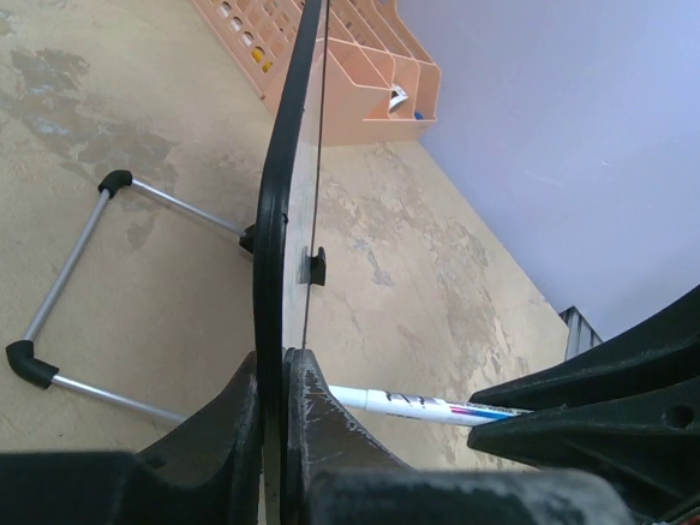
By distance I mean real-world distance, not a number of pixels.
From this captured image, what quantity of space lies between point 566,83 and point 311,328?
0.560 meters

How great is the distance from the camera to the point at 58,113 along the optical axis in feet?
1.072

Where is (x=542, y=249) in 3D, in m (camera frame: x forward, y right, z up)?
(0.820, 0.294, 0.020)

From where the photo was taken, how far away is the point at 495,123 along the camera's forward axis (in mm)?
789

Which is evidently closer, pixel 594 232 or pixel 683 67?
pixel 683 67

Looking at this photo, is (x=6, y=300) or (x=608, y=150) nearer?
(x=6, y=300)

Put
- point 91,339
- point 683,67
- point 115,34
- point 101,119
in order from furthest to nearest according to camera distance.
point 683,67 → point 115,34 → point 101,119 → point 91,339

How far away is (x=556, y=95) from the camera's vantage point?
2.438 feet

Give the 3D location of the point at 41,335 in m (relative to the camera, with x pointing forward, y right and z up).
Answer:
(0.240, -0.152, -0.036)

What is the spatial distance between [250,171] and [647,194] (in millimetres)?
573

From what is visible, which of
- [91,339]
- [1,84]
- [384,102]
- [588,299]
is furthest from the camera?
[588,299]

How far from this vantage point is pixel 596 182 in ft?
2.490

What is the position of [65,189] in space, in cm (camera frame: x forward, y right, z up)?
(29.8, -17.2, 4.4)

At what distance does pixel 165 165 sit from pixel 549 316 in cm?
59.5

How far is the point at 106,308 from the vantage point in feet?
0.896

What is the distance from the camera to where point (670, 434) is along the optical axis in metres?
0.181

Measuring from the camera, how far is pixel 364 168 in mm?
611

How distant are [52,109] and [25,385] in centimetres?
19.3

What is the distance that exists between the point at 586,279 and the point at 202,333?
0.671 metres

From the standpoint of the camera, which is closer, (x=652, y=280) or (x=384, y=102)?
(x=384, y=102)

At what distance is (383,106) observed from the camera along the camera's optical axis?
63.0 cm

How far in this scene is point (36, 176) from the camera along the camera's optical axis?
11.37 inches

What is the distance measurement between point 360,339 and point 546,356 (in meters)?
0.358
